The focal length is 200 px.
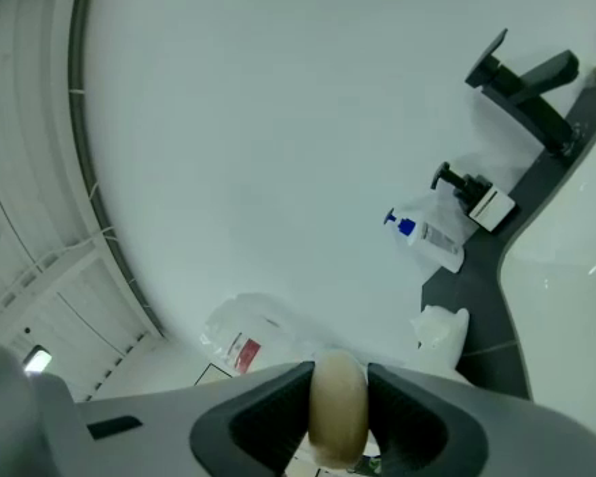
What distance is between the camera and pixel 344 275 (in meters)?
0.551

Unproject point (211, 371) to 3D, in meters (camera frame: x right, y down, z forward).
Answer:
(-1.277, 1.773, 2.462)

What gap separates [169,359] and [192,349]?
1.682 feet

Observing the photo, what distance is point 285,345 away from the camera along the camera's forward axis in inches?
30.27

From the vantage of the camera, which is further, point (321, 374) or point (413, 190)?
point (413, 190)

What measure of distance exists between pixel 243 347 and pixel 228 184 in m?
0.580

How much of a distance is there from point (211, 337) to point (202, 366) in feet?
8.246

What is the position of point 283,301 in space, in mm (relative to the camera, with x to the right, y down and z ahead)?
(-61, 235, 762)

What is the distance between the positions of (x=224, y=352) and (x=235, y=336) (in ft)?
0.292

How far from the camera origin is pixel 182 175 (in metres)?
0.687

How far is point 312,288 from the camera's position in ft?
2.111

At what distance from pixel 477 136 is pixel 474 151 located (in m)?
0.027

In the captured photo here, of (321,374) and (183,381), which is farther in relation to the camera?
(183,381)

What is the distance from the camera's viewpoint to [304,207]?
1.666 feet

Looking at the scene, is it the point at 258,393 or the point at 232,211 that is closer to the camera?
the point at 258,393

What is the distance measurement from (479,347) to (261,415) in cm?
26.6

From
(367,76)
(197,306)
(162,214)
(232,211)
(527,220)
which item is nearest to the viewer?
(527,220)

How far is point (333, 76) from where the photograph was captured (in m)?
0.336

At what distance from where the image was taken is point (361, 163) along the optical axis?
1.277 ft

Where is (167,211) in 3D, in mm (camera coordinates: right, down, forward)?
(-570, -128, 864)

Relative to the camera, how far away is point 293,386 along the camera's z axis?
0.078 metres

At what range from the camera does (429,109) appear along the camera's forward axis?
28.0 centimetres

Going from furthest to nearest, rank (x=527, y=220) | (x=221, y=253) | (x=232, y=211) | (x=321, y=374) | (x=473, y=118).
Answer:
(x=221, y=253) > (x=232, y=211) > (x=473, y=118) > (x=527, y=220) > (x=321, y=374)
